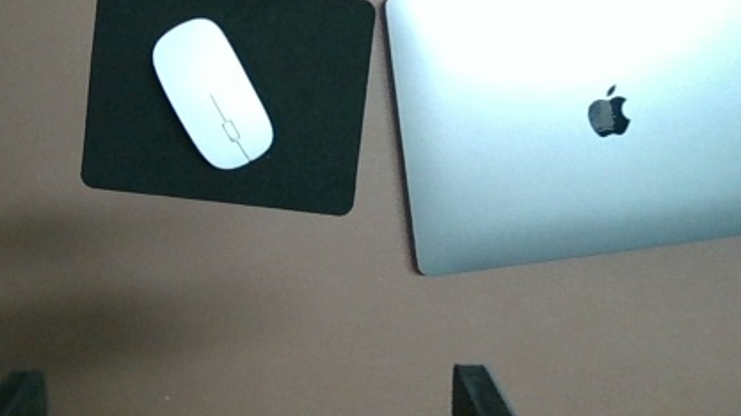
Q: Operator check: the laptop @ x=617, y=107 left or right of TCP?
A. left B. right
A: B. right
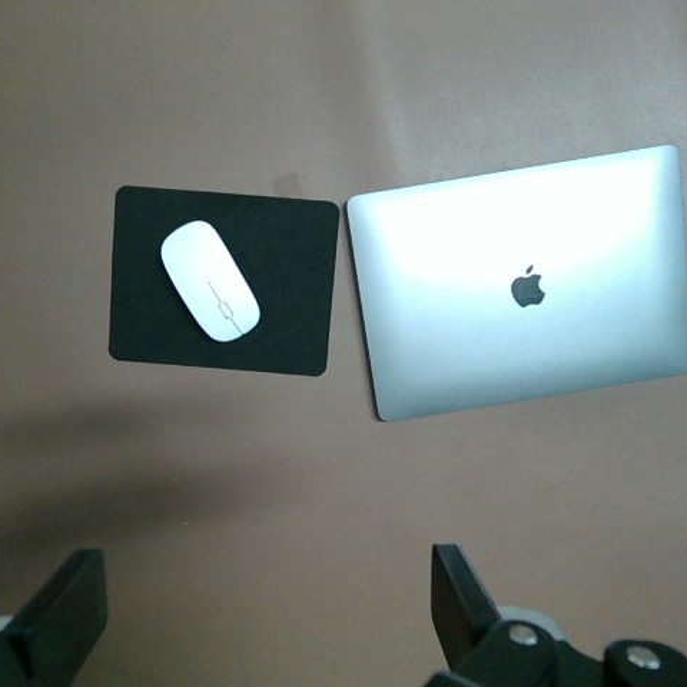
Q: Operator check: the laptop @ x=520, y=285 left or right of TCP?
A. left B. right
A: B. right
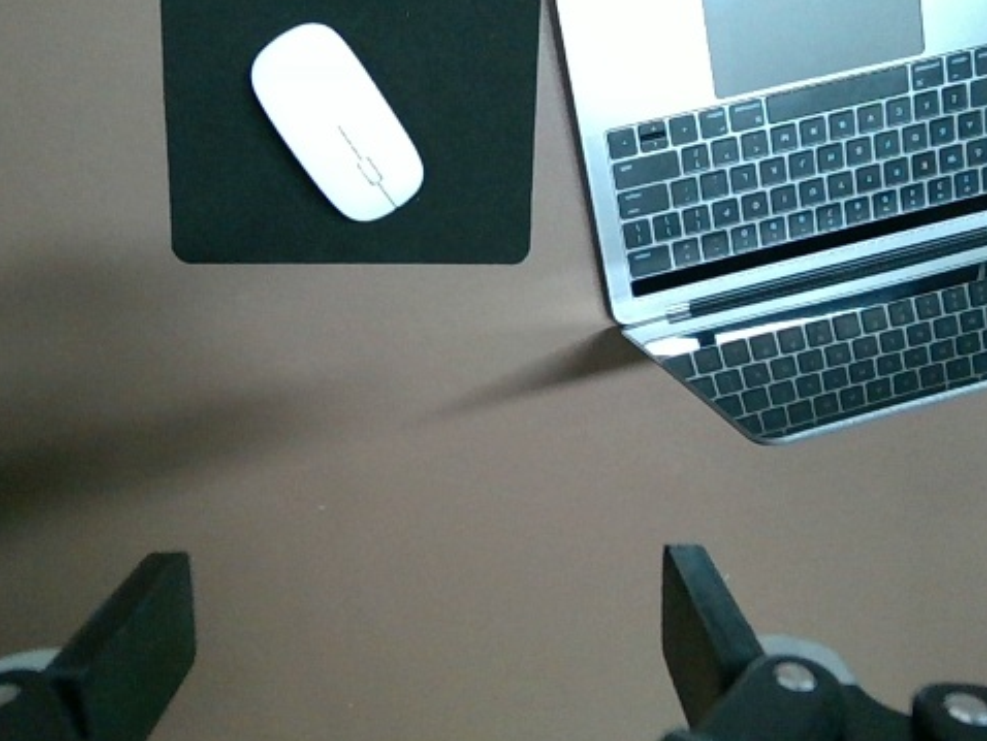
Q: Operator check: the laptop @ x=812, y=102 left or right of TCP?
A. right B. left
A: A. right
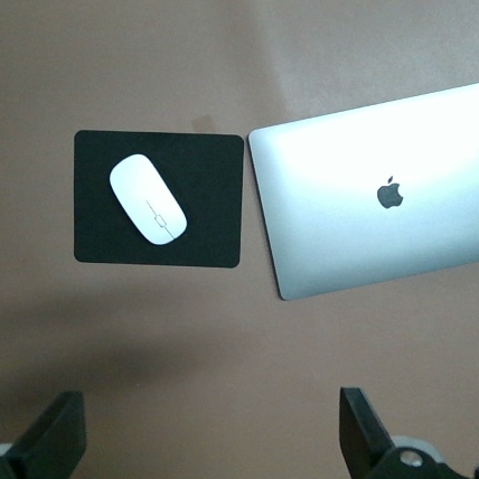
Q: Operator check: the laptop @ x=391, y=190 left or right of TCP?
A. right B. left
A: A. right
